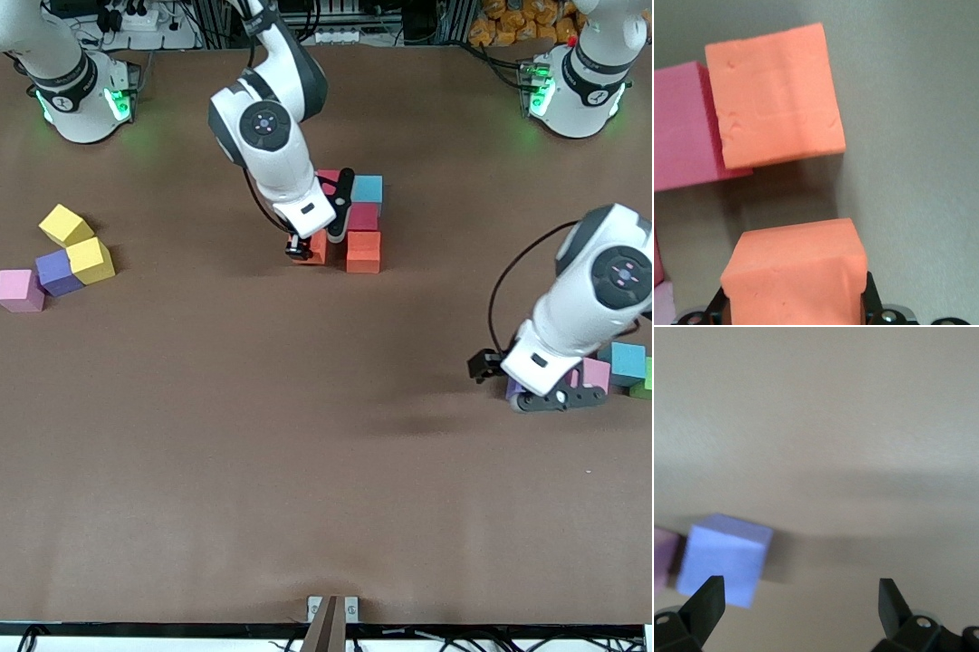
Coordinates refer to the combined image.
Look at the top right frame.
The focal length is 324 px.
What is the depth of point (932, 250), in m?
0.208
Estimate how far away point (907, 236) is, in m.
0.209
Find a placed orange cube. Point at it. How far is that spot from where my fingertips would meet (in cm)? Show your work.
Where the fingertips would meet: pixel (800, 286), depth ~ 16.4 cm
Placed orange cube: pixel (775, 93), depth ~ 15.2 cm
Forward = object depth - fingertip depth = 15.2 - 16.4 = -1.2 cm
Right of the fingertips ~ -1.1 cm
Down from the fingertips ~ -9.5 cm
Distance = sqrt(forward**2 + right**2 + down**2) = sqrt((-1.2)**2 + (-1.1)**2 + (-9.5)**2) = 9.6 cm
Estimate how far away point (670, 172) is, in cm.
15.6
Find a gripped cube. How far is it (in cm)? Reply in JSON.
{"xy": [795, 288], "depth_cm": 13.0}
